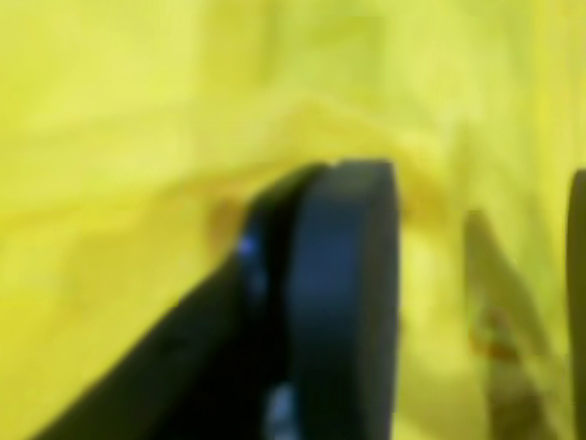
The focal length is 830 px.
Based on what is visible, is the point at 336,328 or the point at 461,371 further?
the point at 461,371

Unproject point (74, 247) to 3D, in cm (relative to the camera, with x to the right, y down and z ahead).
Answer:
(-4.0, 0.6, 16.9)

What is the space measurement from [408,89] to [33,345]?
0.10m

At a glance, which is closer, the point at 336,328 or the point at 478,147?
the point at 336,328

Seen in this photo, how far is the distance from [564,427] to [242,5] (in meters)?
0.12

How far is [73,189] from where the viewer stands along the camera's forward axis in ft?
0.57

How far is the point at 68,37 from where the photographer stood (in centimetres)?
18.3

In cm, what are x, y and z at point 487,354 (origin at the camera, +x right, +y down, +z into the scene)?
(4.4, 3.0, 18.1)

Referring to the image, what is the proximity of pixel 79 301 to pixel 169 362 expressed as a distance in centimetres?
8.7

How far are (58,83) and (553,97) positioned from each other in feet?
0.38

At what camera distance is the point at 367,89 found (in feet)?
0.64

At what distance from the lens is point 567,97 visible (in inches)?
8.19

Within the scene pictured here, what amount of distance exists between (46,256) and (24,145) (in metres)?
0.02

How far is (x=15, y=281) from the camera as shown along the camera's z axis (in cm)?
16.5

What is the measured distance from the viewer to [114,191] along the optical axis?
0.573ft

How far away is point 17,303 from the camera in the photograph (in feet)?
0.54

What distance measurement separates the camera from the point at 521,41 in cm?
21.0

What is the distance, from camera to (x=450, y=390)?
177mm

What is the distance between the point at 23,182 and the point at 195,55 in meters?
0.04

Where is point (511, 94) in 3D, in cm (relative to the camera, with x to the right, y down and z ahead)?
(5.5, -3.2, 20.4)
